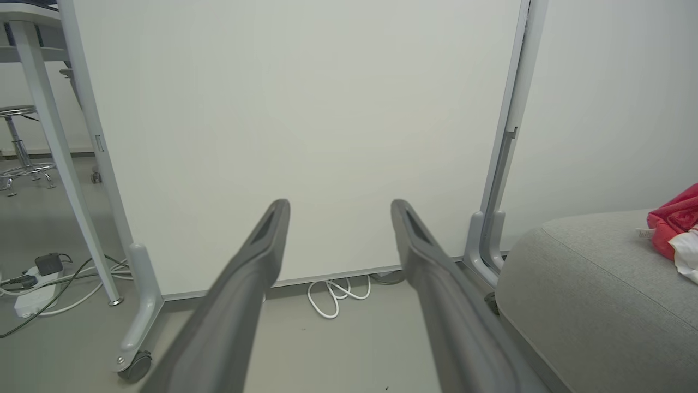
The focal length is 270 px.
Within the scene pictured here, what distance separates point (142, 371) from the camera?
1.838 ft

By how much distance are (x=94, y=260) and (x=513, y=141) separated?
1.239 m

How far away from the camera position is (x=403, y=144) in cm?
69.1

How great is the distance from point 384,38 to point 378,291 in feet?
2.297

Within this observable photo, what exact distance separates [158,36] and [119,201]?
1.226ft

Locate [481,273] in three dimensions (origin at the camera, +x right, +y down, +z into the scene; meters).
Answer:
(0.412, 0.264, 0.825)

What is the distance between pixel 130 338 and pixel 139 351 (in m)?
0.037

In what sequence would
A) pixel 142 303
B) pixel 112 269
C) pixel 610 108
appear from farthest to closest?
1. pixel 112 269
2. pixel 610 108
3. pixel 142 303

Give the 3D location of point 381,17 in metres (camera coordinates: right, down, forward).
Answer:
(0.071, -0.372, 0.572)

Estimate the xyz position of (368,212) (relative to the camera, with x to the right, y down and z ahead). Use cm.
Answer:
(5.4, 6.5, 74.1)

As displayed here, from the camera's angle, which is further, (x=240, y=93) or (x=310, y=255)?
(x=310, y=255)

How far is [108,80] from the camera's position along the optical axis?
1.669ft

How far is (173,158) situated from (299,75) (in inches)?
13.27

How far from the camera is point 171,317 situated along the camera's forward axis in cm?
72.4

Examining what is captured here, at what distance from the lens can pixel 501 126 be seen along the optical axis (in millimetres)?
735

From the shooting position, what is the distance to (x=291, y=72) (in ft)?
1.887

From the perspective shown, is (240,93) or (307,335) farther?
(307,335)

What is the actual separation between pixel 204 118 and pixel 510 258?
75.1 cm

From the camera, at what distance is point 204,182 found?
0.620m

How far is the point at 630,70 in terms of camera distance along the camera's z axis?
29.46 inches

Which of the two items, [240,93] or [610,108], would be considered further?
[610,108]

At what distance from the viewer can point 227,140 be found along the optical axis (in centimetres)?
59.7

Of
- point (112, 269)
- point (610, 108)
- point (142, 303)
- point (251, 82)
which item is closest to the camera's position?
point (251, 82)
